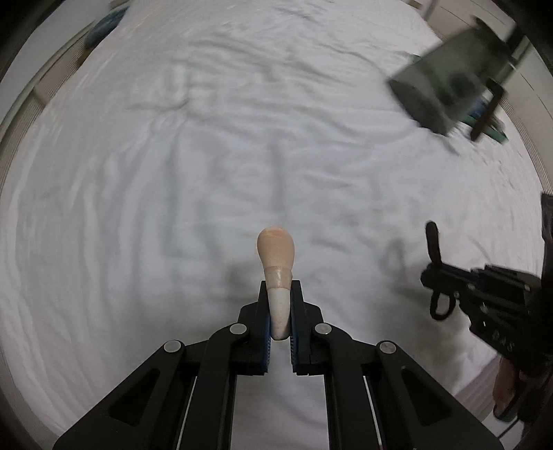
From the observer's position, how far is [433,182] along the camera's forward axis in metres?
0.21

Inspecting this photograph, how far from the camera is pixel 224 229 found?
0.588ft

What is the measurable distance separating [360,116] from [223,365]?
0.965ft

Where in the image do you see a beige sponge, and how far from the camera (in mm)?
(275,253), 116 mm

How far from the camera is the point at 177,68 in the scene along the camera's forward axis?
0.788 ft

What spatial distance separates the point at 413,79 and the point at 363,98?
4.42 inches

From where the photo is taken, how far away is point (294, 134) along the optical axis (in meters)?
0.21

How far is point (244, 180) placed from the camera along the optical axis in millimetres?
193

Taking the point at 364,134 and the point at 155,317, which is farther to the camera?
the point at 364,134

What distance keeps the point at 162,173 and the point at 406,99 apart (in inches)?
14.60

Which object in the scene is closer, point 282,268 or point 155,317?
point 282,268

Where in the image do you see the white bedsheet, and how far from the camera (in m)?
[173,190], 0.184 m

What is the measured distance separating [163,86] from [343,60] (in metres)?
0.30

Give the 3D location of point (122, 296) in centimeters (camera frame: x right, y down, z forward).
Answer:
(-14.0, 5.7, 15.1)

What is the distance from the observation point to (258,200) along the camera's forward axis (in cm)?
18.9

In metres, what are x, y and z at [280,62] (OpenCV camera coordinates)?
(0.006, -0.267, 0.256)

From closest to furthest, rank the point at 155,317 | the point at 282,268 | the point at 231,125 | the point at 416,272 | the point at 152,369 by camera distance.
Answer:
the point at 152,369 → the point at 282,268 → the point at 155,317 → the point at 416,272 → the point at 231,125

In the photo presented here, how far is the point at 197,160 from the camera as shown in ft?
0.64

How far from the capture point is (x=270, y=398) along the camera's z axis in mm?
141
